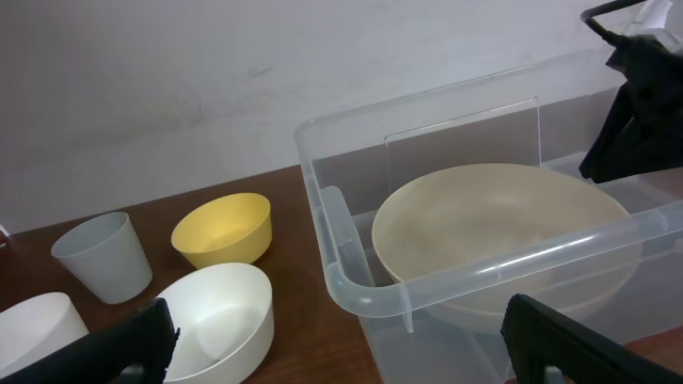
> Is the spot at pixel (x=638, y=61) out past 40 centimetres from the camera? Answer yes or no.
no
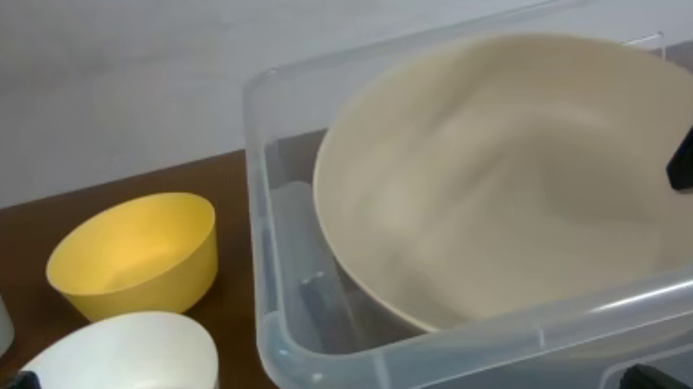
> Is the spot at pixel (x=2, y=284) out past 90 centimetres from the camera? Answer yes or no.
no
